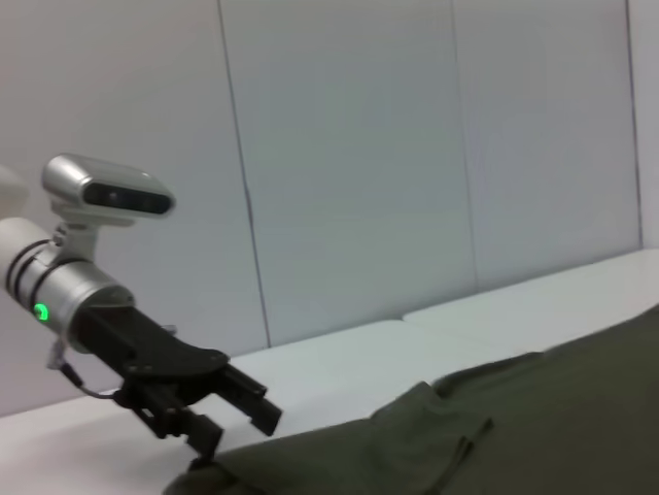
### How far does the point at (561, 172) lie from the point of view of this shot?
~1.140 m

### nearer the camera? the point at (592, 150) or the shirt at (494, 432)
the shirt at (494, 432)

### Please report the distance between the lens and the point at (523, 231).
~1.117 m

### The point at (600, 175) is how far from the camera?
~1.180 m

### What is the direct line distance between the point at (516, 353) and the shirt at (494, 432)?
~0.231 m

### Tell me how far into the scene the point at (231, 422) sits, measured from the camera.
~0.639 m

